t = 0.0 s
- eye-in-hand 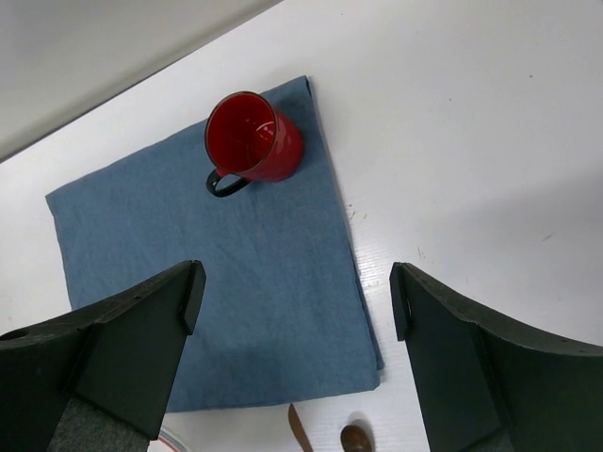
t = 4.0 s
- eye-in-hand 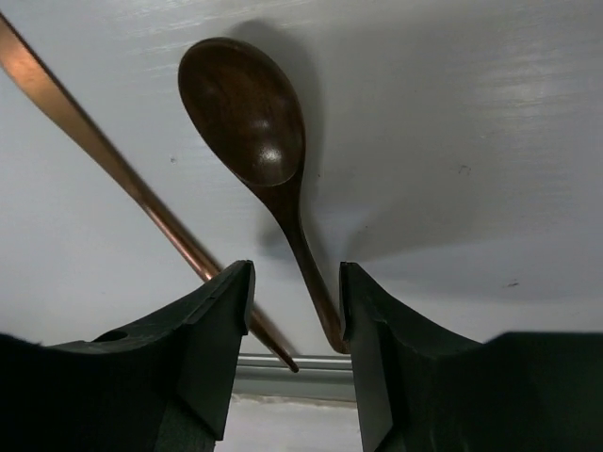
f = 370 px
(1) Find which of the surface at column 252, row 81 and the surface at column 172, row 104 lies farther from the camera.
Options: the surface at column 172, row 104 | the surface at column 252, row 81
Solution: the surface at column 172, row 104
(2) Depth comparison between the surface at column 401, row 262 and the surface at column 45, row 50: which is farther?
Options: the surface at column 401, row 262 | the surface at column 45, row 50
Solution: the surface at column 401, row 262
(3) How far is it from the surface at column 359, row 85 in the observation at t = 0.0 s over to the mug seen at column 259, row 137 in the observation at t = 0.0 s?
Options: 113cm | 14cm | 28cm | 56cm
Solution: 14cm
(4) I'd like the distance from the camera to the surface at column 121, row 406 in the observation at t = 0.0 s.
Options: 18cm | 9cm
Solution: 9cm
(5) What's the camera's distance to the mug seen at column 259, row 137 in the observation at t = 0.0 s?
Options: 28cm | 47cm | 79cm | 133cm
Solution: 47cm
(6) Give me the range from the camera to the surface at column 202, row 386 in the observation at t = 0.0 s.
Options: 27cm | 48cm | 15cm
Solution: 48cm
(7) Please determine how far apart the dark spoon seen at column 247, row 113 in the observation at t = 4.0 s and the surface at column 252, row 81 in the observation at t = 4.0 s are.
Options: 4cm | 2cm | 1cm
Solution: 1cm
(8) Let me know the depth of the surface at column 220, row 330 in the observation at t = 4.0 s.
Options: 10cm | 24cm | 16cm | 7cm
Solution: 10cm
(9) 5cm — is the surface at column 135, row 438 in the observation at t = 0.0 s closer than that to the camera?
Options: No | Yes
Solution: No
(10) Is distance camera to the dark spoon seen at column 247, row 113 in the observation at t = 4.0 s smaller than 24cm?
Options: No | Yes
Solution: Yes
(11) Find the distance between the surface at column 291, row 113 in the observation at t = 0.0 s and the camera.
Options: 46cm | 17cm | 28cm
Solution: 46cm
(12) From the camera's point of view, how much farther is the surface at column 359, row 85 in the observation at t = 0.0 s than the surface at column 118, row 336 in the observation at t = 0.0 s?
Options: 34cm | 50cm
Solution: 34cm
